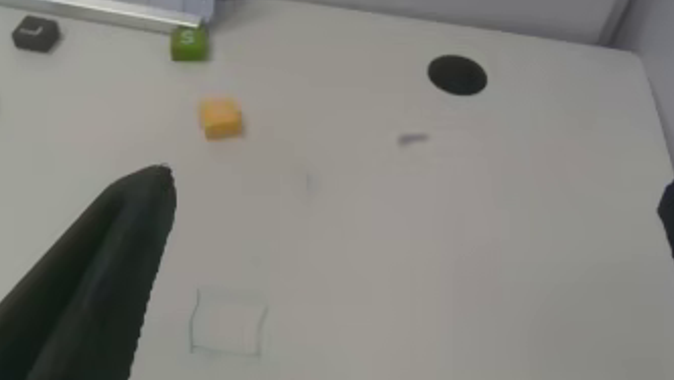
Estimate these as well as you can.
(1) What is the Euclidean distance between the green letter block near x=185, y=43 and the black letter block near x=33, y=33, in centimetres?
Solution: 13.4 centimeters
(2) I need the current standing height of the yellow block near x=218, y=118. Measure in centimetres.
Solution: 1.7 centimeters
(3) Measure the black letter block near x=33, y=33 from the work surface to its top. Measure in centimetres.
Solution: 1.7 centimeters
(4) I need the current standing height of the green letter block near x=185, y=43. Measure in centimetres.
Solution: 1.9 centimeters
